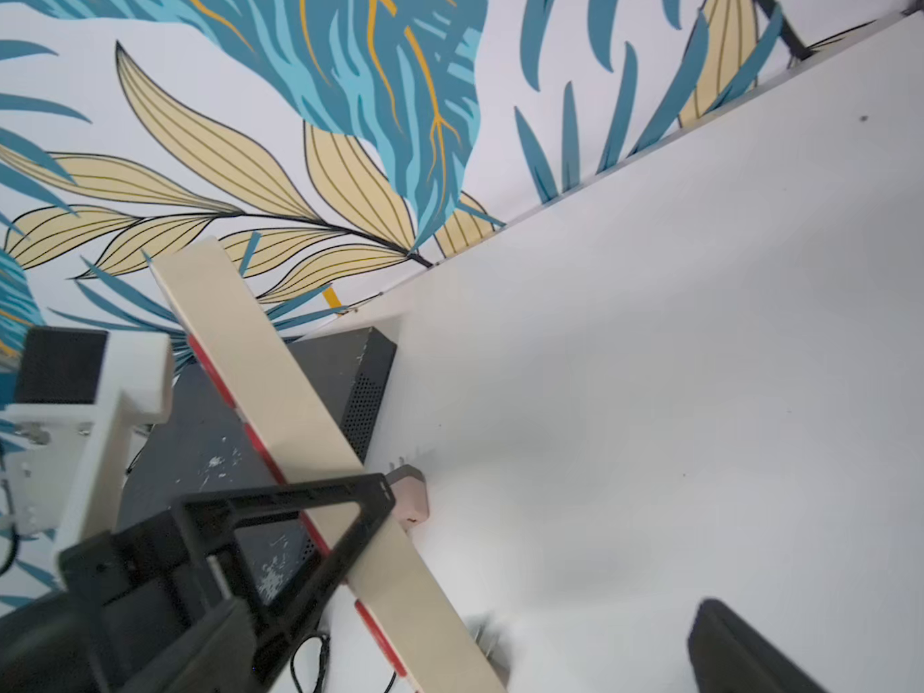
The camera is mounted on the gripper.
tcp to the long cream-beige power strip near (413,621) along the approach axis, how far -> Approx. 2.5 in.
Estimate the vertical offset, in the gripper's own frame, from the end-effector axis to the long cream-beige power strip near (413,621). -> Down by 3.5 in.
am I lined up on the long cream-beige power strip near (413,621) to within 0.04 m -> No.
